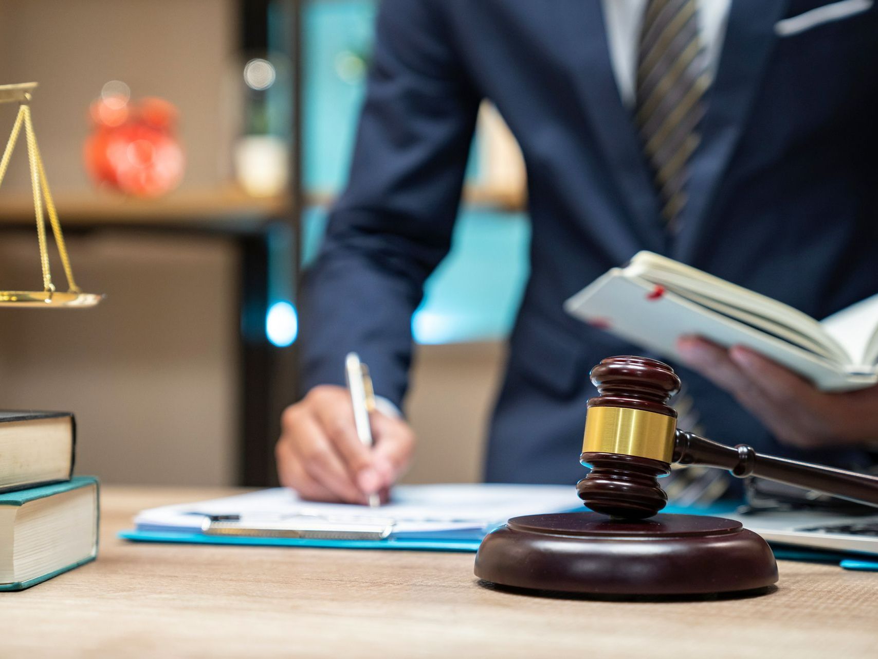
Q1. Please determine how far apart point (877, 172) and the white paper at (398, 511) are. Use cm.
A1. 47.0 cm

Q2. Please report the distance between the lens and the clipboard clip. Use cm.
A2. 81.7 cm

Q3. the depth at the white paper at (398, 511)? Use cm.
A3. 88.1 cm

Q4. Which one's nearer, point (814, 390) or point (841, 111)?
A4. point (814, 390)

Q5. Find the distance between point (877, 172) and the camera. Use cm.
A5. 109.3 cm

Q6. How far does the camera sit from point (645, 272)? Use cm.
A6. 79.6 cm

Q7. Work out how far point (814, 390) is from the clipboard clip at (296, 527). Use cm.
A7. 33.4 cm

